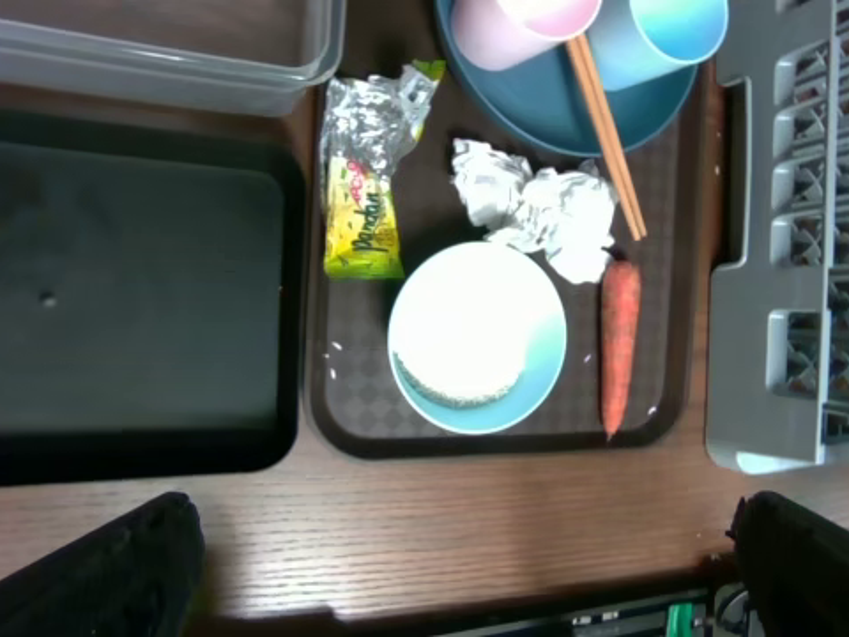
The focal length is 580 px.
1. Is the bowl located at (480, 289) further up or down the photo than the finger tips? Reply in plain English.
In the photo, the bowl located at (480, 289) appears further up.
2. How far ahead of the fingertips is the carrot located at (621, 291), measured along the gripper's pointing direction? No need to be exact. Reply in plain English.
The along-axis distance from the fingertips to the carrot located at (621, 291) works out to 317 millimetres.
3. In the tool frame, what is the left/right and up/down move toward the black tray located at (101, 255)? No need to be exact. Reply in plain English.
The alignment correction needed for the black tray located at (101, 255) in the tool frame is 206 millimetres to the left and 37 millimetres down.
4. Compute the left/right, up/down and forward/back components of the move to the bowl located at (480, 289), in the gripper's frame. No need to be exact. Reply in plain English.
The hand-frame displacement from the fingertips to the bowl located at (480, 289) is 10 millimetres to the right, 84 millimetres down and 295 millimetres forward.
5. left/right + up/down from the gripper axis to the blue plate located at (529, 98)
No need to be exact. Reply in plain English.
The sideways and vertical offset from the gripper's axis to the blue plate located at (529, 98) is 45 millimetres to the right and 34 millimetres up.
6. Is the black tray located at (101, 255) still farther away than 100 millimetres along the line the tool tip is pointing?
Yes
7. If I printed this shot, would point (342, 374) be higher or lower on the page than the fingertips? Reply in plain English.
In the shot, point (342, 374) appears higher than the fingertips.
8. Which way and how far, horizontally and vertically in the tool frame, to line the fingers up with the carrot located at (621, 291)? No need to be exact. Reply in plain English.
Aligning the claw with the carrot located at (621, 291) in gripper coordinates takes 114 millimetres to the right and 94 millimetres down.
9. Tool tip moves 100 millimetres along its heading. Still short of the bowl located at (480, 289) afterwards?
Yes
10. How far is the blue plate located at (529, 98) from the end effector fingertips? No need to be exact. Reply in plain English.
Measured from the fingertips, the blue plate located at (529, 98) is 374 millimetres away.
